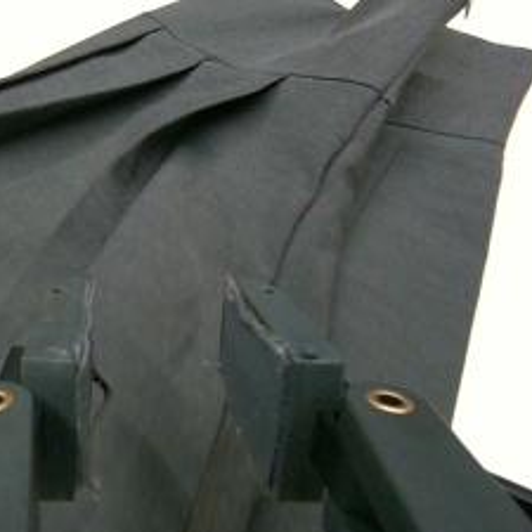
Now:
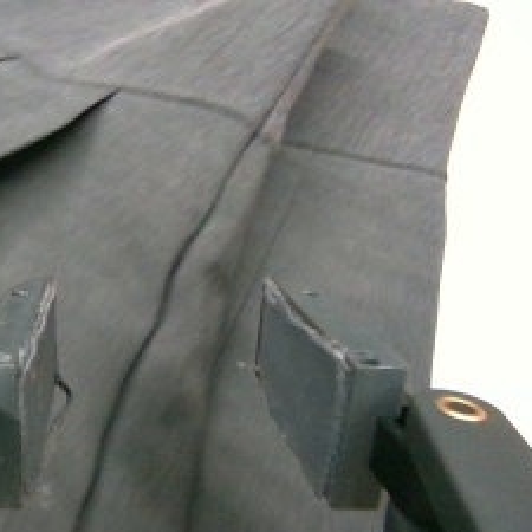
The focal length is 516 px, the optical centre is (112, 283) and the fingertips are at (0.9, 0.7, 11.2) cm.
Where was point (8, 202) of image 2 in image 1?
[216, 137]
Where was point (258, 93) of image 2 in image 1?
[382, 75]
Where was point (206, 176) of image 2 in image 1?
[348, 118]
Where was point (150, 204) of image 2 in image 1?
[310, 135]
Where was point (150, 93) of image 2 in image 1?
[310, 76]
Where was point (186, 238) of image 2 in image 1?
[334, 152]
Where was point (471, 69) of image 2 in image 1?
[527, 89]
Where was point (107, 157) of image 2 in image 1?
[281, 111]
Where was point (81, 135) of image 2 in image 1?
[263, 100]
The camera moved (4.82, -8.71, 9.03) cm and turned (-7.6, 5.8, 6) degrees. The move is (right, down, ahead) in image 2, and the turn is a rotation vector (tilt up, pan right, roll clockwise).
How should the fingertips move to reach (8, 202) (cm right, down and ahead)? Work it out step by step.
Match in image 1: (216, 137)
Lens distortion: small
Corrected for the turn = (216, 137) rotated by (7.6, -5.8, -6) degrees = (146, 55)
Parallax in y = 55 − 202 = -147 px
Pixels from centre = 55 − 283 = -228 px
Depth = (focal length × move down − pixels from centre × move ahead) ÷ parallax = (516 × (-8.71) − (-228) × 9.03) ÷ (-147) = (-4494.36 − (-2058.84)) ÷ (-147) = -2435.52 ÷ (-147) = 16.6 cm
Right of the camera = (x − centre x) × depth ÷ focal length = (8 − 112) × 16.6 ÷ 516 = -3.3 cm
Down from the camera = (y − centre y) × depth ÷ focal length = (202 − 283) × 16.6 ÷ 516 = -2.6 cm
From the fingertips = (right, down, depth) − fingertips = (-3.3, -2.6, 16.6) − (0.9, 0.7, 11.2) = (-4.2, -3.3, 5.4) cm
Between the fingers? no
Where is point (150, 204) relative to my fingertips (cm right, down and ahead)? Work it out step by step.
Match in image 1: (310, 135)
Lens distortion: small
Corrected for the turn = (310, 135) rotated by (7.6, -5.8, -6) degrees = (240, 46)
Parallax in y = 46 − 204 = -158 px
Pixels from centre = 46 − 283 = -237 px
Depth = (focal length × move down − pixels from centre × move ahead) ÷ parallax = (516 × (-8.71) − (-237) × 9.03) ÷ (-158) = (-4494.36 − (-2140.11)) ÷ (-158) = -2354.25 ÷ (-158) = 14.9 cm
Right of the camera = (x − centre x) × depth ÷ focal length = (150 − 112) × 14.9 ÷ 516 = 1.1 cm
Down from the camera = (y − centre y) × depth ÷ focal length = (204 − 283) × 14.9 ÷ 516 = -2.3 cm
From the fingertips = (right, down, depth) − fingertips = (1.1, -2.3, 14.9) − (0.9, 0.7, 11.2) = (0.2, -3.0, 3.7) cm
Between the fingers? no
